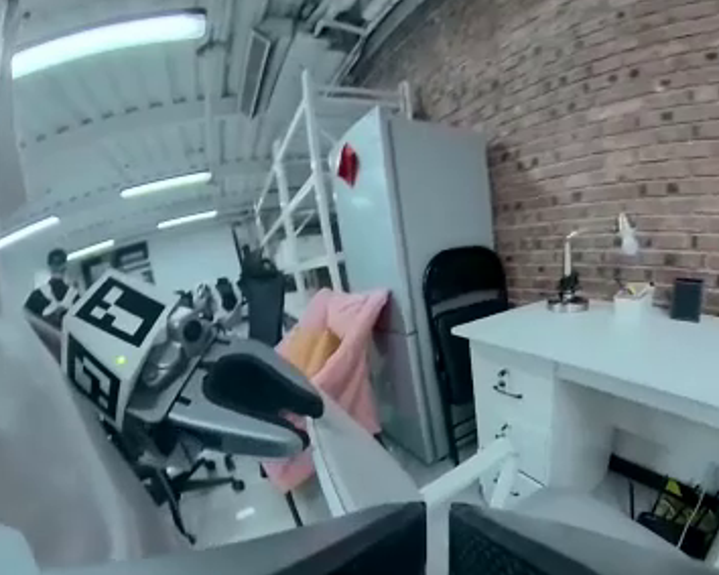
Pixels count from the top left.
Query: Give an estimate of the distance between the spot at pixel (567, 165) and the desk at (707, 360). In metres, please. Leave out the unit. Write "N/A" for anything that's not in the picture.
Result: 0.9
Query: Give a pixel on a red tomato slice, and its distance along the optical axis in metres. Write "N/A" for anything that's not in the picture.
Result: N/A
